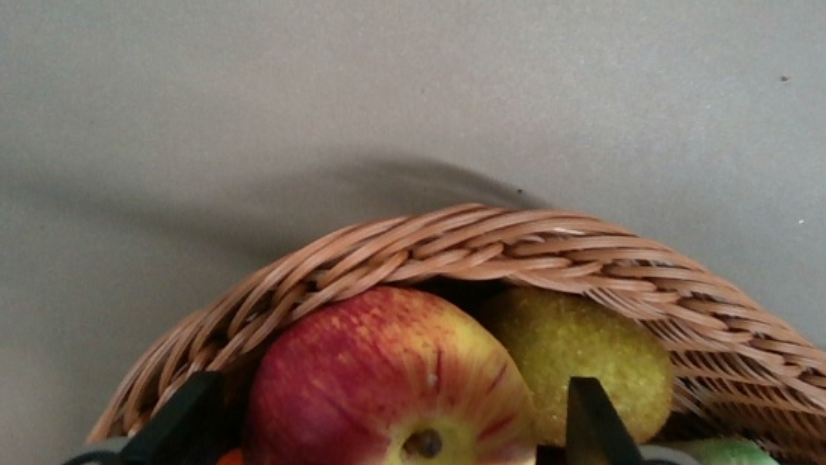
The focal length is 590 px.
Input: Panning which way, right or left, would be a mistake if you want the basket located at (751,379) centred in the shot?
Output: left
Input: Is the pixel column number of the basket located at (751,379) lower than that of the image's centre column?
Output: no
